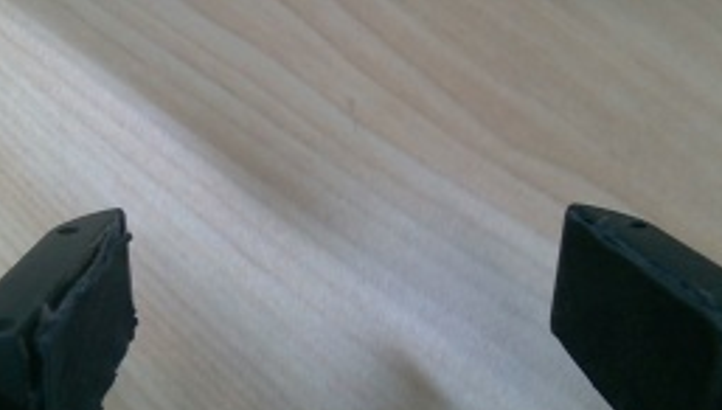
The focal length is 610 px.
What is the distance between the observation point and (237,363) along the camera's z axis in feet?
0.39

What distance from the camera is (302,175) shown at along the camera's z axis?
0.14 m

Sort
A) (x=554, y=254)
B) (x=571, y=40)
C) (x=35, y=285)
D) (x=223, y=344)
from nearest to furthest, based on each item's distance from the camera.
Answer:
(x=35, y=285), (x=223, y=344), (x=554, y=254), (x=571, y=40)

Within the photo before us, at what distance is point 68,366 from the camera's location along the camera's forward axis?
6.7cm

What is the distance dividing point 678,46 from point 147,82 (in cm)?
15.3

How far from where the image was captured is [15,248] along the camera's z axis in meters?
0.12

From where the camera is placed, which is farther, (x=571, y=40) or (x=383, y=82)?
(x=571, y=40)

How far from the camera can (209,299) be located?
0.406 feet

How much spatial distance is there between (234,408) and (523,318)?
0.07m

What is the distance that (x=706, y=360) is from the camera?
7.1 cm

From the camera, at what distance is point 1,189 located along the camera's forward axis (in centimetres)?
12.1

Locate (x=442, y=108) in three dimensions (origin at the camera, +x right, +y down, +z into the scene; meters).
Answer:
(0.020, -0.025, 0.159)

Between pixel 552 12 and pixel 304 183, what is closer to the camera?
pixel 304 183

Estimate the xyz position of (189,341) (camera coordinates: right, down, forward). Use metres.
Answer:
(-0.034, 0.027, 0.119)

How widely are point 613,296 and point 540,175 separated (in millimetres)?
74

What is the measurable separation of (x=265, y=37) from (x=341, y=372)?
8.5cm

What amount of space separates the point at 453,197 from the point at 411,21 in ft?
0.17

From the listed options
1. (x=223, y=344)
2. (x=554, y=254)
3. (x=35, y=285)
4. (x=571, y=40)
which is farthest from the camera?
(x=571, y=40)

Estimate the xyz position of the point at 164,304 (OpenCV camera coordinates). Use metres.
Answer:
(-0.040, 0.020, 0.121)

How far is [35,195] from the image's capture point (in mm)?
123

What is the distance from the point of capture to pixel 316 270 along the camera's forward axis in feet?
0.43

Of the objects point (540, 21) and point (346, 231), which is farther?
point (540, 21)

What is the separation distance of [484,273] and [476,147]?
3.3 centimetres
